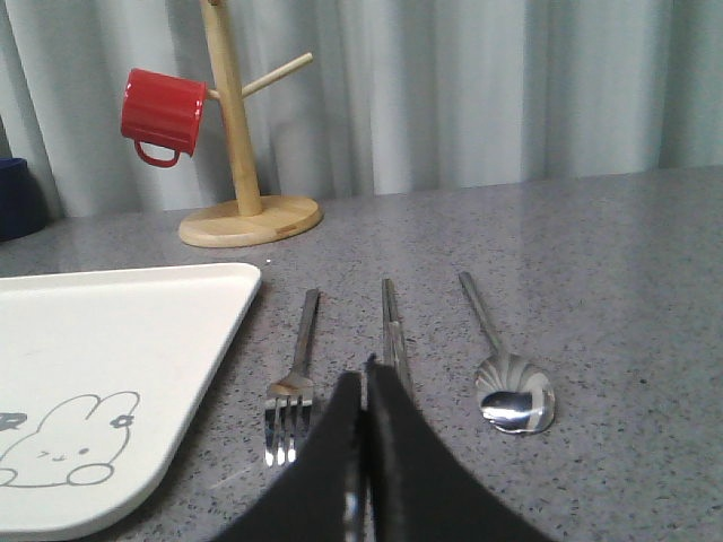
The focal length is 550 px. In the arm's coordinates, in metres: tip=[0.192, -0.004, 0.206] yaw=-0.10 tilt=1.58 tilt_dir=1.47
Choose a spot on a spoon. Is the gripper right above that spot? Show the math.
Spoon: pixel (515, 395)
Where the gripper would land: below the image
Gap right in the image ≈ 0.062 m
Gap up in the image ≈ 0.134 m
Image right, in the arm's axes = (cos(yaw), sin(yaw)) = (cos(-0.10), sin(-0.10)) = (0.995, -0.100)
Image up, in the arm's axes = (-sin(yaw), cos(yaw)) = (0.100, 0.995)
Move = gap right × image right + gap up × image up = 0.062 × (0.995, -0.100) + 0.134 × (0.100, 0.995) = (0.075, 0.127) m
New position = tip + move = (0.192, -0.004) + (0.075, 0.127) = (0.267, 0.123) m
Length of the move = √(0.075² + 0.127²) = 0.147 m
Lined up (within 0.02 m)? 0.147 ≥ 0.02, so no
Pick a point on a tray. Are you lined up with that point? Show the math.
Tray: pixel (111, 355)
Where the gripper would land: below the image
Gap right in the image ≈ -0.172 m
Gap up in the image ≈ 0.212 m
Image right, in the arm's axes = (cos(yaw), sin(yaw)) = (cos(-0.10), sin(-0.10)) = (0.995, -0.100)
Image up, in the arm's axes = (-sin(yaw), cos(yaw)) = (0.100, 0.995)
Move = gap right × image right + gap up × image up = -0.172 × (0.995, -0.100) + 0.212 × (0.100, 0.995) = (-0.150, 0.228) m
New position = tip + move = (0.192, -0.004) + (-0.150, 0.228) = (0.042, 0.224) m
Length of the move = √((-0.150)² + 0.228²) = 0.273 m
Lined up (within 0.02 m)? 0.273 ≥ 0.02, so no
